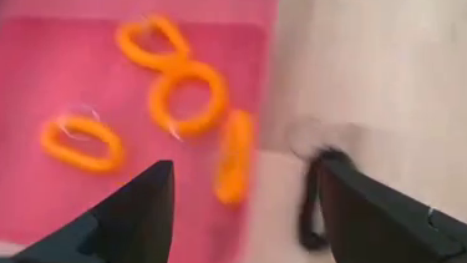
Question: To set a cup down as far from the orange keychain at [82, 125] as possible, which side of the image should it go on, left or right?
Answer: right

Question: For someone facing the lens head-on, which arm, left or right, would have to reach across their body to touch the orange keychain?
Answer: left

